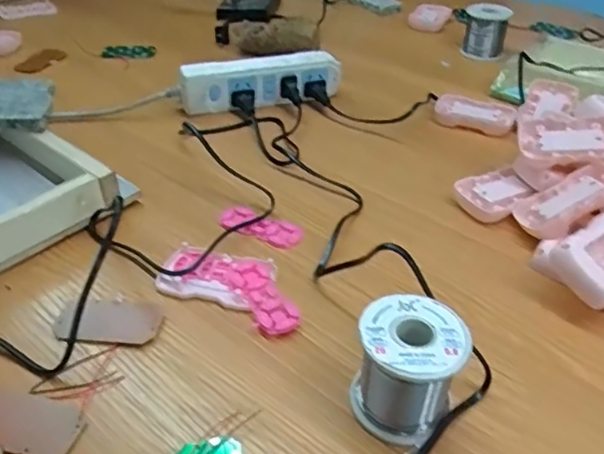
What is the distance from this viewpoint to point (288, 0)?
3.395 ft

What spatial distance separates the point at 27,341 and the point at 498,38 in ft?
2.385

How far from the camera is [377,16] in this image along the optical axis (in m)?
1.025

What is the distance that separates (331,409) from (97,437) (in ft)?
0.480

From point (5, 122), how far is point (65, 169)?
6.8 cm

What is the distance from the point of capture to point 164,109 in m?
0.679

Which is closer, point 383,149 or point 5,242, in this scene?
point 5,242

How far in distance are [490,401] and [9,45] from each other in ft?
2.760

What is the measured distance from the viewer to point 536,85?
683 mm

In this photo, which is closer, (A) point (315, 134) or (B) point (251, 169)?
(B) point (251, 169)

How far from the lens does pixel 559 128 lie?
53.6 centimetres

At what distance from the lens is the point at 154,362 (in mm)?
386

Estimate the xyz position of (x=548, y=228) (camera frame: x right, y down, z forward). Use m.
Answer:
(0.205, 0.002, 0.479)

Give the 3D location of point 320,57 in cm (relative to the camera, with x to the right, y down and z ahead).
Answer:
(2.3, -20.5, 69.9)

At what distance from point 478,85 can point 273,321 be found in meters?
0.576

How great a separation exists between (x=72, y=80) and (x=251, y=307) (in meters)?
0.519

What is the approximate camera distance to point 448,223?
0.521m

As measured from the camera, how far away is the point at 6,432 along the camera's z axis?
1.107 ft

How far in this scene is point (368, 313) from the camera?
33.7 cm

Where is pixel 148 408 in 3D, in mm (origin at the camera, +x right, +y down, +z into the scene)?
(-96, 113, 358)

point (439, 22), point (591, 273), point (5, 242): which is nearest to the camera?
point (591, 273)

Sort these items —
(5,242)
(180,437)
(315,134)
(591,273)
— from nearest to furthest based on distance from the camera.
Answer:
(180,437), (591,273), (5,242), (315,134)

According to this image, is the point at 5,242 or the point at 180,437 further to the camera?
the point at 5,242
